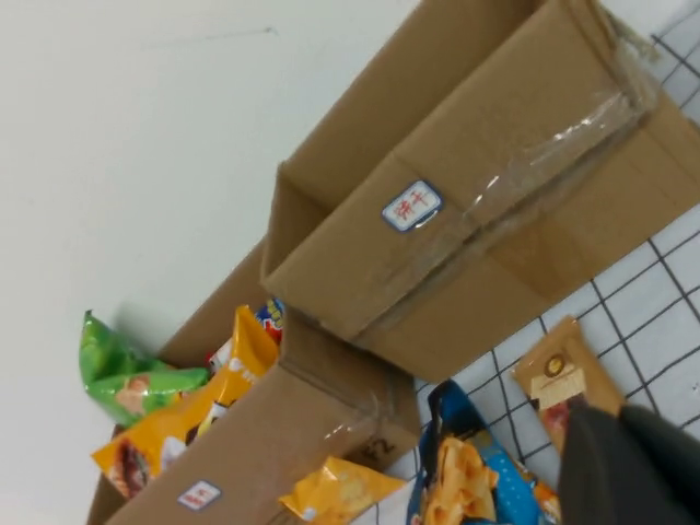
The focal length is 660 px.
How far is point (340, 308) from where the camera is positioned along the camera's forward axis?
18.03 inches

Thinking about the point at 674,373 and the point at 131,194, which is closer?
the point at 674,373

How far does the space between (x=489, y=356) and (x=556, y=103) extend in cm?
20.4

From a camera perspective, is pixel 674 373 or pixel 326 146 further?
pixel 326 146

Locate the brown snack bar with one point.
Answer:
(558,377)

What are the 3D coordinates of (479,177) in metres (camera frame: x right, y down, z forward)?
(0.081, -0.054, 0.384)

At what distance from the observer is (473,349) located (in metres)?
0.49

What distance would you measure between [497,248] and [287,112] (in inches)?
10.09

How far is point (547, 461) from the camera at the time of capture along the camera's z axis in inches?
15.95

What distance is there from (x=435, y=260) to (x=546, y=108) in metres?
0.12

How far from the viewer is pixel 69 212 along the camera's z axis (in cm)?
65.2

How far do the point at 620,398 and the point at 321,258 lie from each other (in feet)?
0.64

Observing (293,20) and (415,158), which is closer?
(415,158)

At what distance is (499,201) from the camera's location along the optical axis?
394 millimetres

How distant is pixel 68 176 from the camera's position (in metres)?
0.63

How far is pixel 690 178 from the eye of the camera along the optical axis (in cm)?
39.9

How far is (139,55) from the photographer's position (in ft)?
1.82

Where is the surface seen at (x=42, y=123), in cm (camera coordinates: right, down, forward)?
(-26.6, -13.1, 59.3)
